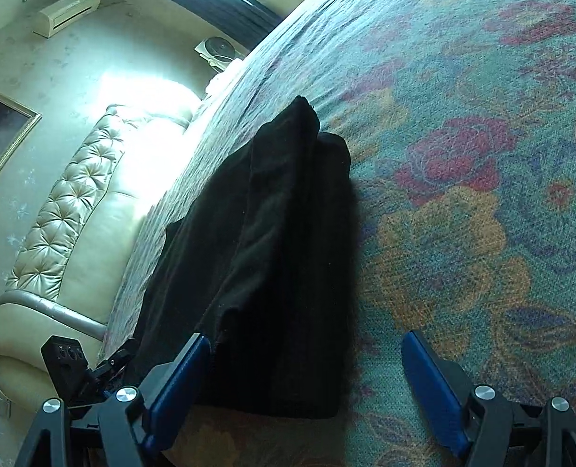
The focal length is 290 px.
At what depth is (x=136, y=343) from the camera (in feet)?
0.91

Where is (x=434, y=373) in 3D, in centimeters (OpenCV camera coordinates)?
(4.3, 4.1, 7.0)

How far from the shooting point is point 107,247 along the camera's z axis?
112.6 cm

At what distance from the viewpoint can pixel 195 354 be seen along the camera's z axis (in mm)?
97

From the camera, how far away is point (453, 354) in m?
0.08

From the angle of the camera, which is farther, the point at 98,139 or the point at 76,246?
the point at 98,139

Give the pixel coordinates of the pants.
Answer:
(268, 259)

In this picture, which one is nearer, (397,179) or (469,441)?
(469,441)

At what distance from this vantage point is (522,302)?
0.221ft

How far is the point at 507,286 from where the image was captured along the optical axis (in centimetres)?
7.5

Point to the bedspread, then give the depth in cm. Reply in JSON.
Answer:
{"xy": [517, 212], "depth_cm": 8.0}

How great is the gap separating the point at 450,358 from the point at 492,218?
0.05 metres

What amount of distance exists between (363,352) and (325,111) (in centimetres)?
19.9

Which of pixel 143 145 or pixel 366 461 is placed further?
pixel 143 145

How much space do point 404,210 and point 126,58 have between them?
2.80 m

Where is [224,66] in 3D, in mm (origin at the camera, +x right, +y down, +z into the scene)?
(-618, -1581, 2364)

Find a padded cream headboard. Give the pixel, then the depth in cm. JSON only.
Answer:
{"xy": [71, 218], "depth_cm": 109.5}

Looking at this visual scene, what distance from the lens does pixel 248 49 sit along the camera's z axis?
2586mm

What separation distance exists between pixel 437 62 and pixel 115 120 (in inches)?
72.63

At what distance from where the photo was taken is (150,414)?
6.3 cm
